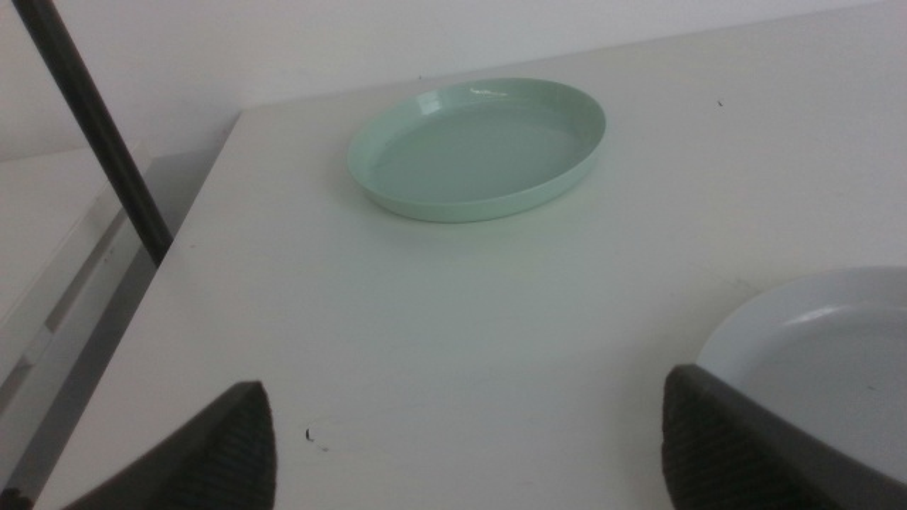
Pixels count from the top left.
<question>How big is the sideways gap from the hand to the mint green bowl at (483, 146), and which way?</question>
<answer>right by 2.1 centimetres</answer>
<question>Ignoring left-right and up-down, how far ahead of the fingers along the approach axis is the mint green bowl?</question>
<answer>39.7 centimetres</answer>
